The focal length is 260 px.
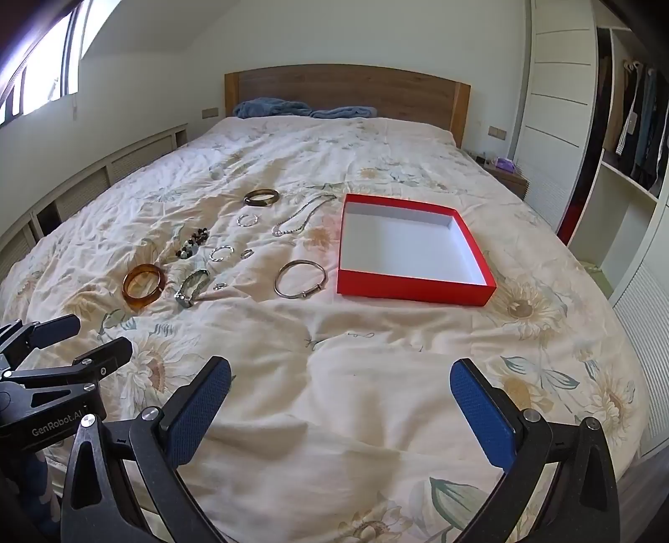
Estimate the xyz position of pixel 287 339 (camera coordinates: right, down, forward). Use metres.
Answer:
(-0.056, 0.057, 0.263)

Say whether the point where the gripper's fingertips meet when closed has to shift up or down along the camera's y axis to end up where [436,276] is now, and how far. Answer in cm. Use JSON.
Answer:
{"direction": "up", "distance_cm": 4.9}

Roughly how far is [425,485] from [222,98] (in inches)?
95.55

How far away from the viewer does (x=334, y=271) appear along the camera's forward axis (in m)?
0.346

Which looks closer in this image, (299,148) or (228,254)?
(228,254)

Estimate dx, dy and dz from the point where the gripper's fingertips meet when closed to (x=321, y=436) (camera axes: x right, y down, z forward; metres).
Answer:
(-0.016, 0.076, 0.039)

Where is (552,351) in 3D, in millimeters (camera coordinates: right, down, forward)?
(275, 86, 242)

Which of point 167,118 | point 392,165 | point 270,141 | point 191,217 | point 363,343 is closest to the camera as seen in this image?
point 363,343

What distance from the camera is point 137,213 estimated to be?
1.414 ft

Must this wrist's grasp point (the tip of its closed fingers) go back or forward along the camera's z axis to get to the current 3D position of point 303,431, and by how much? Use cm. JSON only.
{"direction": "forward", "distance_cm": 4.1}

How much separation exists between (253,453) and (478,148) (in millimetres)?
2283

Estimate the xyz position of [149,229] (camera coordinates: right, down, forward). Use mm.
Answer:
(-370, -107, 390)

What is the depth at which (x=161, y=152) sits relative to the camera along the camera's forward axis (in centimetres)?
148.9

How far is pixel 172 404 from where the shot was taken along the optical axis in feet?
0.215

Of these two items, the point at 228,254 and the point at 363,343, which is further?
the point at 228,254

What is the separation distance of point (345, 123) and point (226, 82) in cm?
116.0

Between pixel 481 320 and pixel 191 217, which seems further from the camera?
pixel 191 217

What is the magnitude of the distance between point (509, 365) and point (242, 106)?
5.895 feet

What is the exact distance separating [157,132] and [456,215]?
7.087ft

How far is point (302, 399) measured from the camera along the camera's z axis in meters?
0.211

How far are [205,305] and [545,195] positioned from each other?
75.23 inches

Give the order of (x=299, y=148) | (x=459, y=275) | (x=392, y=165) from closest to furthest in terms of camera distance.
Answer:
(x=459, y=275)
(x=392, y=165)
(x=299, y=148)

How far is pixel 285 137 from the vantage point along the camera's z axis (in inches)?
40.31

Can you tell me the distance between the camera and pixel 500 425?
61 mm

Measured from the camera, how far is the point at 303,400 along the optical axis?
8.26 inches

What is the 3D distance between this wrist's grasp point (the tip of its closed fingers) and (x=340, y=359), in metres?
0.116

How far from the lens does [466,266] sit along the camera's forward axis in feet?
1.203
